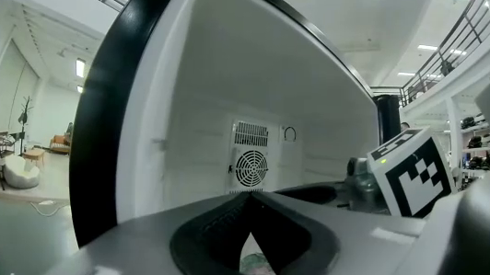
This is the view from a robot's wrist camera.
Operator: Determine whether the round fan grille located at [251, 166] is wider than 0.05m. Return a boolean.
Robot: true
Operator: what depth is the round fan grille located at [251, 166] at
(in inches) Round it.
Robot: ~12in
